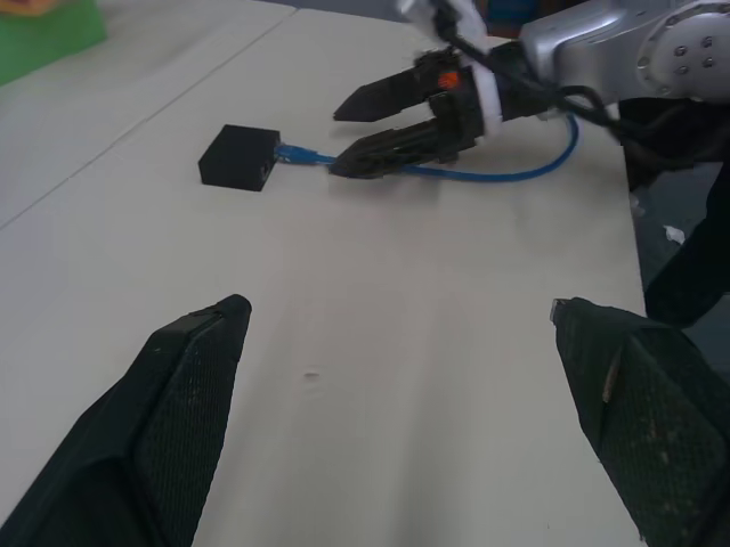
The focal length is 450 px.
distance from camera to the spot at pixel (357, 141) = 30 cm
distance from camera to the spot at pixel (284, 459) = 18 cm
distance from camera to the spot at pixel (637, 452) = 7 cm
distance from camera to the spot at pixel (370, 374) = 22 cm
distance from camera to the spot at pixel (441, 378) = 22 cm
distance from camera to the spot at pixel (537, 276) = 27 cm
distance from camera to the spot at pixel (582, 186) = 33 cm
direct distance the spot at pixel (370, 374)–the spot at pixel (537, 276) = 12 cm
